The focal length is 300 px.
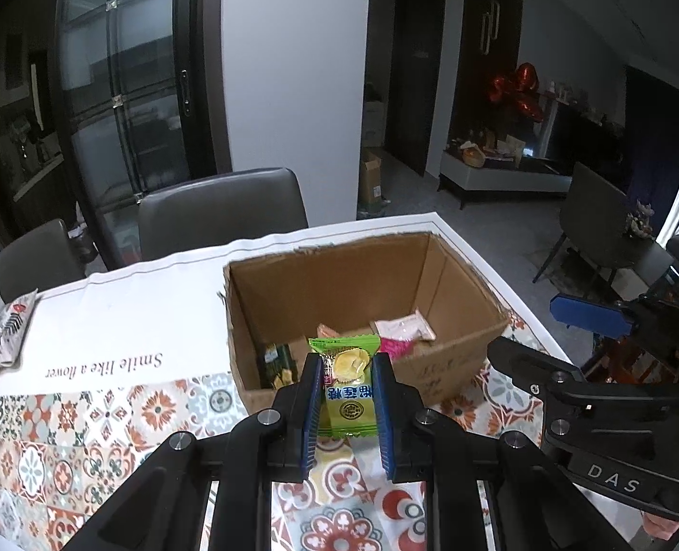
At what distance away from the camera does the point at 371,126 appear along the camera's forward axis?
3.212 metres

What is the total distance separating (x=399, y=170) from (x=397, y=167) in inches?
2.55

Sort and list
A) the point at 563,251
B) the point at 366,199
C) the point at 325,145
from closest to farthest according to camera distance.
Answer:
the point at 325,145
the point at 366,199
the point at 563,251

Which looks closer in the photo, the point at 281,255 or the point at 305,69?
the point at 281,255

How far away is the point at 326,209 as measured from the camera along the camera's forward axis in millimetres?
1483

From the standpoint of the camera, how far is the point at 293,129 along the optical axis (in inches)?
45.68

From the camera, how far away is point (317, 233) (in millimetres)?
598

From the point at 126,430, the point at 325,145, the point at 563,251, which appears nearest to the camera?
the point at 126,430

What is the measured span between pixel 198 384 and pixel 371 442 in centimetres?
22.9

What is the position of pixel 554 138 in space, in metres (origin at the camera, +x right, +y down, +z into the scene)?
(2.347, -1.549, 2.351)

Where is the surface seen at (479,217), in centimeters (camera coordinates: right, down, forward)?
(113.5, -48.6, 218.0)

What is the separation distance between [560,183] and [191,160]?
3.260 meters

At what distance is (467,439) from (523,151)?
2.858 m

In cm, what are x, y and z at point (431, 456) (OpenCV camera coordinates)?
(2.4, 4.6, 6.2)

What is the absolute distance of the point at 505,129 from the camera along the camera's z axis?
214.7 centimetres

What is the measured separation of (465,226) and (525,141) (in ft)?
4.469

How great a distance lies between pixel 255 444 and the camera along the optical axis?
0.064 m

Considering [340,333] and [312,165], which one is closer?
[340,333]

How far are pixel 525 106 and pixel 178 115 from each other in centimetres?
245.6

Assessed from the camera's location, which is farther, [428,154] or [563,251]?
[428,154]

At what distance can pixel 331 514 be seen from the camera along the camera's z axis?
225 mm

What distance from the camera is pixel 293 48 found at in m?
0.917

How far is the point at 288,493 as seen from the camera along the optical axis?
241 millimetres
